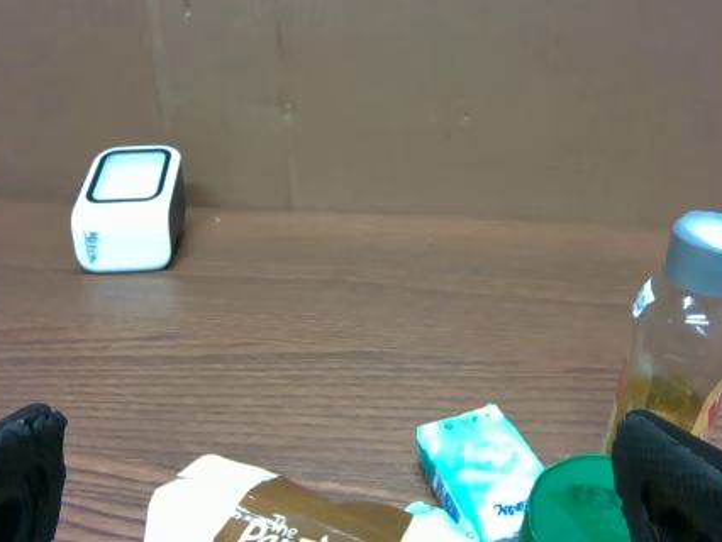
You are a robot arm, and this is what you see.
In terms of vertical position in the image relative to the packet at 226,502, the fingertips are further up.
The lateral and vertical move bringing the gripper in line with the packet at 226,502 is 5.5 centimetres left and 13.5 centimetres down.
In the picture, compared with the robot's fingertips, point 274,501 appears lower.
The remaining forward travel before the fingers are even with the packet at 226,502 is 9.7 centimetres.
